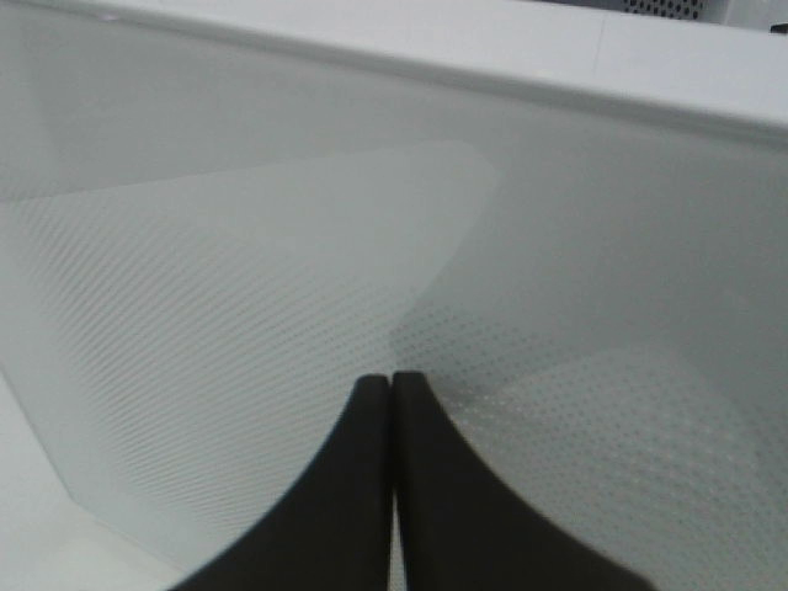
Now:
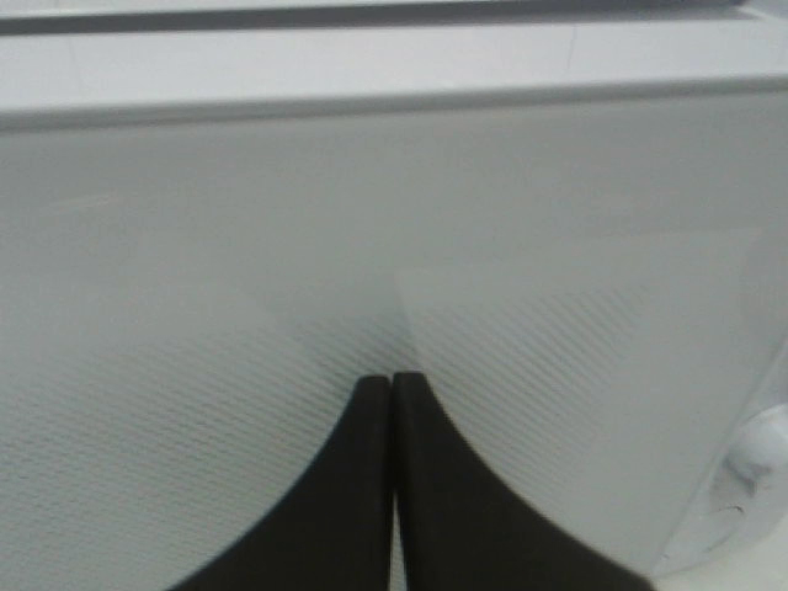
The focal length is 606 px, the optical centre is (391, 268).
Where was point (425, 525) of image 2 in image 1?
on the gripper
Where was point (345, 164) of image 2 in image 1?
out of view
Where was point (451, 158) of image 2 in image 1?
out of view
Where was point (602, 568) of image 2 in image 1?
on the gripper
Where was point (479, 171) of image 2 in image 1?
out of view
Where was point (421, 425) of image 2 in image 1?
on the gripper
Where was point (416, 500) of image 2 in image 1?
on the gripper
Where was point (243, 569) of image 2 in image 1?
on the gripper
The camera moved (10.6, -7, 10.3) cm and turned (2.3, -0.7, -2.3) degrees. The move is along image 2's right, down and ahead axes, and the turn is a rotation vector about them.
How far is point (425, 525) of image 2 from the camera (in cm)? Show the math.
Same point in image 1: it moves with the camera, so can't triangulate
Depth by eye ≈ 7.0 cm
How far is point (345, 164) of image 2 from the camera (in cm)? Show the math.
Same point in image 1: out of view, so can't triangulate
Depth by eye ≈ 10.1 cm
